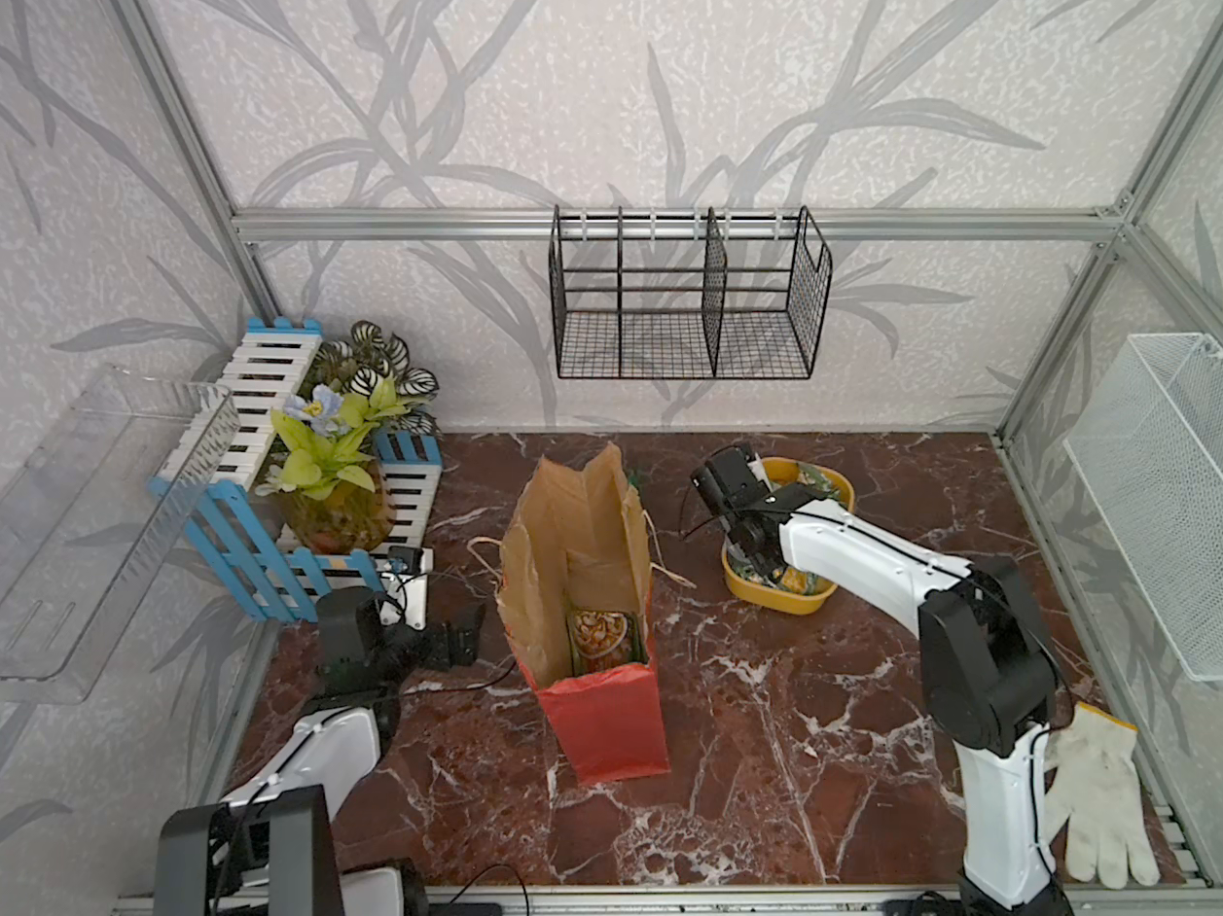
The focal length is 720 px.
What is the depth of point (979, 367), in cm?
119.1
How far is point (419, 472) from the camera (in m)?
1.147
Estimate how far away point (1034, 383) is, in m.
1.168
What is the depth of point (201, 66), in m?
0.830
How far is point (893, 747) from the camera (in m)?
0.889
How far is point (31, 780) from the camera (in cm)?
67.9
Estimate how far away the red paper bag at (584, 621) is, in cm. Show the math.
True size ≈ 37.5 cm
Opposite edges: (568, 461), (599, 781)
Size in the image = √((599 - 568)² + (781 - 461)²) = 321 px
Distance = focal length · true size / size in the image = 720 · 37.5 / 321 = 84.1 cm
